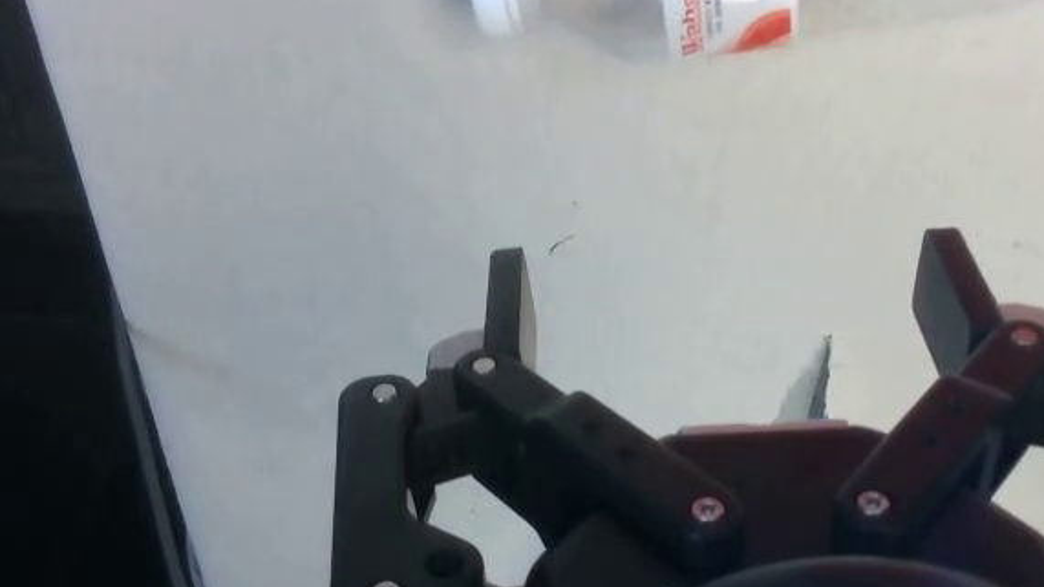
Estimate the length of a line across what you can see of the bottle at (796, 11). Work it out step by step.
Actual size ~ 21.8 cm
Edges: (476, 11), (991, 11)
Size in pixels = 991 - 476 = 515 px
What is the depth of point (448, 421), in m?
0.175
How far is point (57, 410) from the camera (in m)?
1.226
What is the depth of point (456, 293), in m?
0.580
